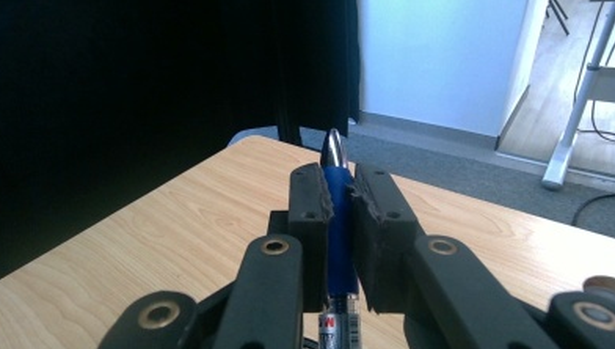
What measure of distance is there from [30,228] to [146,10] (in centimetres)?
73.5

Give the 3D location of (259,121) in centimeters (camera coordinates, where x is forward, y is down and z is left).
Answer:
(160.3, -24.7, 22.4)

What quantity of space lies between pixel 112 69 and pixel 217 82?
0.40 meters

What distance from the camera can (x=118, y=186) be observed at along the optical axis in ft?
3.73

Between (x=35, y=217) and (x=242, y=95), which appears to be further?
(x=242, y=95)

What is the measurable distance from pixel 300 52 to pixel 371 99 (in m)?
0.65

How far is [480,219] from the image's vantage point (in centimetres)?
40.1

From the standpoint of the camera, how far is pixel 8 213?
918mm

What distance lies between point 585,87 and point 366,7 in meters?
1.04

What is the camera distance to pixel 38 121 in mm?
922

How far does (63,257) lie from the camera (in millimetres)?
421

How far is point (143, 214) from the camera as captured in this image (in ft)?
1.56

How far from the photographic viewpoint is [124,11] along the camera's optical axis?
3.342 ft

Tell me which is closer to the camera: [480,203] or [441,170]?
[480,203]

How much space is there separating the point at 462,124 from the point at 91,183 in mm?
1639

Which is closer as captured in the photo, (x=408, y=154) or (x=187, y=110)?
(x=187, y=110)

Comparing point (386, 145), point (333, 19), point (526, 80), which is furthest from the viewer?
point (526, 80)

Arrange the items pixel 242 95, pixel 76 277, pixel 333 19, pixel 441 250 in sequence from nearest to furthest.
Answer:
1. pixel 441 250
2. pixel 76 277
3. pixel 333 19
4. pixel 242 95

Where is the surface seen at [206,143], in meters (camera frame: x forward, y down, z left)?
(1.389, -0.125, 0.411)

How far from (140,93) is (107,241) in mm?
822

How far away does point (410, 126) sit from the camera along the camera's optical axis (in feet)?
6.25

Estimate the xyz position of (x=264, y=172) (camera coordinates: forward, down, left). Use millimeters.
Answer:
(539, -4, 68)

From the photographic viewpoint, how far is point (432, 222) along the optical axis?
1.332ft
